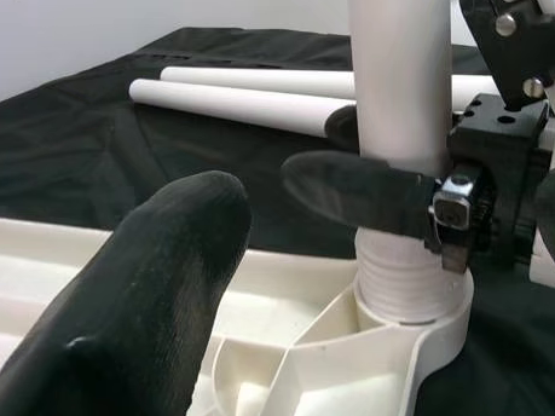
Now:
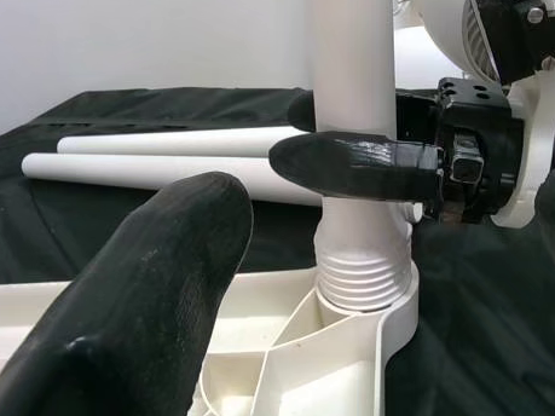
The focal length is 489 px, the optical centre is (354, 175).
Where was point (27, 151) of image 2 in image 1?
[134, 77]
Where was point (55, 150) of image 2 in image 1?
[158, 78]
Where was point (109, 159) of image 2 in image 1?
[208, 89]
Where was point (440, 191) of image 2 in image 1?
moved
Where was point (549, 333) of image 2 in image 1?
out of view
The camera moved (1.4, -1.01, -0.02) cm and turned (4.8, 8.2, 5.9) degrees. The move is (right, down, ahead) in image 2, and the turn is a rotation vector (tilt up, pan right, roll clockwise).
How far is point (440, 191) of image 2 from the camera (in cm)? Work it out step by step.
Match in image 1: it moved, so can't triangulate
Depth by eye: about 21.3 cm
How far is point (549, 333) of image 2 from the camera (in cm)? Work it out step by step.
Match in image 1: out of view, so can't triangulate
Depth by eye: about 26.8 cm
